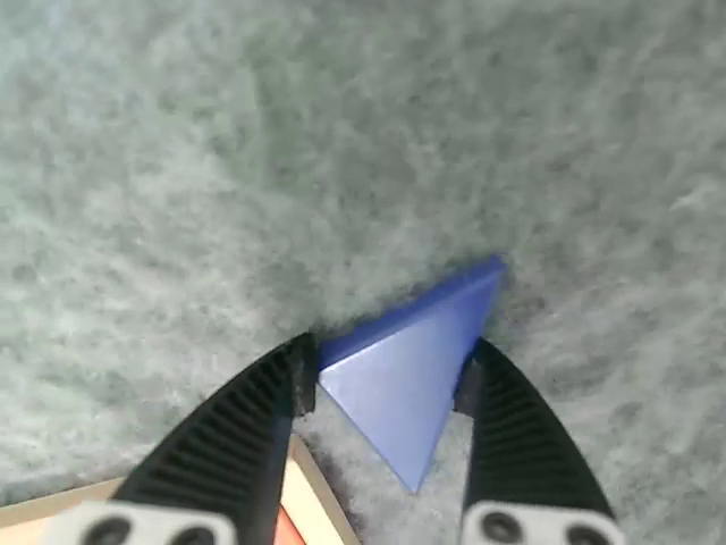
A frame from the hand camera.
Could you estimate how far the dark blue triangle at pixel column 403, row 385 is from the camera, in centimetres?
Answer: 11.2 cm or so.
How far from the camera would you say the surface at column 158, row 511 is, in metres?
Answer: Looks like 0.074 m.
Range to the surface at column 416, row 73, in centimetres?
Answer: 9.3 cm from the camera.
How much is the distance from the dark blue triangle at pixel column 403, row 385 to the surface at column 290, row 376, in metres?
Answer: About 0.024 m apart.
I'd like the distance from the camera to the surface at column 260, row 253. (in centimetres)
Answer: The surface at column 260, row 253 sits about 11.0 cm away.
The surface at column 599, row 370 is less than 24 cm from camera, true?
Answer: Yes.
